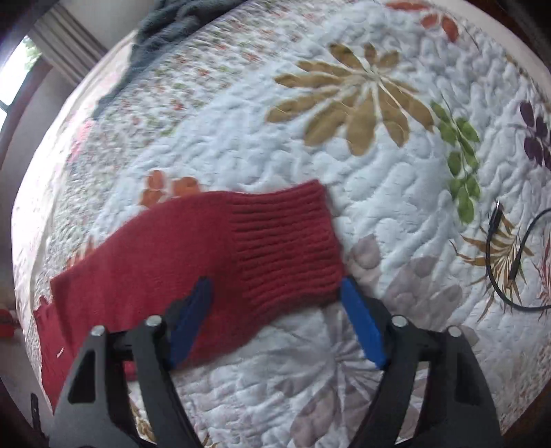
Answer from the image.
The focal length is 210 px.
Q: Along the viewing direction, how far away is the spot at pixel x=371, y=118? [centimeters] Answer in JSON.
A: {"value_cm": 14.9}
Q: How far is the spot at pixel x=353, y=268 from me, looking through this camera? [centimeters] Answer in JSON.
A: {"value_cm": 13.7}
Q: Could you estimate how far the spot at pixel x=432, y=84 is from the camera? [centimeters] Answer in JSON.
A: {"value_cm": 13.4}
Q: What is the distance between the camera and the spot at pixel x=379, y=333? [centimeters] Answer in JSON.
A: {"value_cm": 6.7}
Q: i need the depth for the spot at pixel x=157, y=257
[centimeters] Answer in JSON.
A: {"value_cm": 13.7}
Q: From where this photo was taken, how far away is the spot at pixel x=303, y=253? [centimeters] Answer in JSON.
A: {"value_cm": 13.6}
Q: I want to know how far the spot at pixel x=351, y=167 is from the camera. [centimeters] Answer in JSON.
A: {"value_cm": 14.9}
